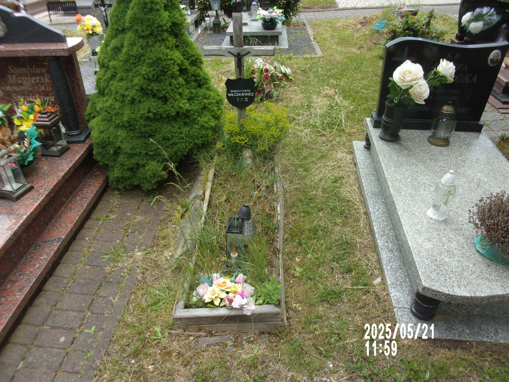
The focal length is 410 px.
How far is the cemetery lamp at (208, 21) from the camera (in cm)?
861.9
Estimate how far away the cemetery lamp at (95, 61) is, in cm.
475.3
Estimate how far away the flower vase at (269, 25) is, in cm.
725.2
